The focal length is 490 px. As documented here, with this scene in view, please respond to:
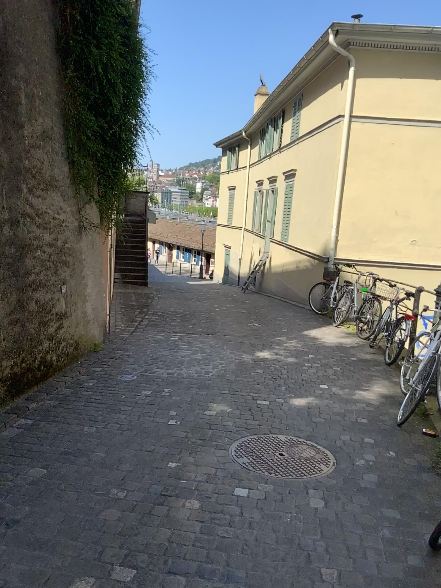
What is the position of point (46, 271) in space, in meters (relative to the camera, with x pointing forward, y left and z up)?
(4.68, 1.68, 0.20)

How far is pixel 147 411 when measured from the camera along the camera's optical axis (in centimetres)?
399

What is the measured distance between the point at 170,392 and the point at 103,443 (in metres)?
1.23

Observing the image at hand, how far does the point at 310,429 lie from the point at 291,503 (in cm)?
115

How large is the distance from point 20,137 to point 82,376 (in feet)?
7.48

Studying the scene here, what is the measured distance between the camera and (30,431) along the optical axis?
3455mm

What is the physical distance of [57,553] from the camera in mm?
2156

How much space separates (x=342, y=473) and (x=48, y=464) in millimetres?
1827

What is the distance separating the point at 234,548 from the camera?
7.34 ft

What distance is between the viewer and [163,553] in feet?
7.13

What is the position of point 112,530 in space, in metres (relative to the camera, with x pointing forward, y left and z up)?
(2.33, 0.52, -1.14)

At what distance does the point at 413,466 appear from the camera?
3211mm

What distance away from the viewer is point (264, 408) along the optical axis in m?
4.23

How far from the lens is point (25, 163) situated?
13.9 ft

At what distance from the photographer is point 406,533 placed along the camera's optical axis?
2.44m

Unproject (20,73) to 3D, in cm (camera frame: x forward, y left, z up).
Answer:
(422, 173, 189)

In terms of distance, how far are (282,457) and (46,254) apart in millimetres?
2919

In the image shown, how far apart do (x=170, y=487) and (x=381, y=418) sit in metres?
2.09
